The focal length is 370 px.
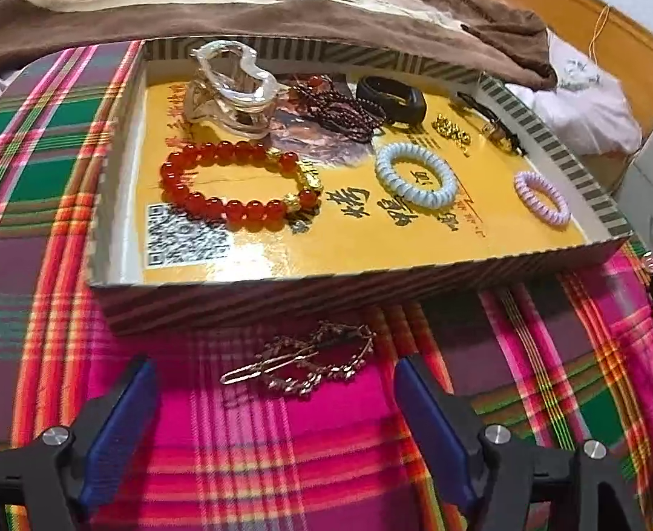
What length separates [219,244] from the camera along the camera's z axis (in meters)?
0.160

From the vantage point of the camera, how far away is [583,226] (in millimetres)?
252

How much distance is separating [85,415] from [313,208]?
141mm

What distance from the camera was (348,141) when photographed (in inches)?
9.12

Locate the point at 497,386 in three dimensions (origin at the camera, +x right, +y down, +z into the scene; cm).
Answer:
(7.9, 5.4, 15.0)

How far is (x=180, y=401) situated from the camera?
0.116 m

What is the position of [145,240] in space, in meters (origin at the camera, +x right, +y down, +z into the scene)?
(-0.081, -0.011, 0.152)

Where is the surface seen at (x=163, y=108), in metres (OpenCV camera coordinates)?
(-0.109, -0.109, 0.221)

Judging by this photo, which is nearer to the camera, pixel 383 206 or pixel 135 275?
pixel 135 275

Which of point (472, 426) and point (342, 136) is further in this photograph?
point (342, 136)

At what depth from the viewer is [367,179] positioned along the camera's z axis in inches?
8.28

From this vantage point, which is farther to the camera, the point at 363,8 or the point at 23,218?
the point at 363,8

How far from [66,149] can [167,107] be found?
76mm

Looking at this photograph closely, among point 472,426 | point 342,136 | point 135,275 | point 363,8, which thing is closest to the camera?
point 472,426

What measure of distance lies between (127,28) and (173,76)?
29.1 cm

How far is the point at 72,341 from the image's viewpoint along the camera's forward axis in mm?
117

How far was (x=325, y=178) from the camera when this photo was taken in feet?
0.662

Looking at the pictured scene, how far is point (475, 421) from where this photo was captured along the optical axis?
0.084 m

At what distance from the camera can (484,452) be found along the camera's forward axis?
0.243 ft

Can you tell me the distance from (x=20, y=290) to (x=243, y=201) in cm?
11.6

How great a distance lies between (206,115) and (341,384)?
0.167 m

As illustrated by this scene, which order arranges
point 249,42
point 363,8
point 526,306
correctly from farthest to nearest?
point 363,8
point 249,42
point 526,306

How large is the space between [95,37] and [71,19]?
152 mm
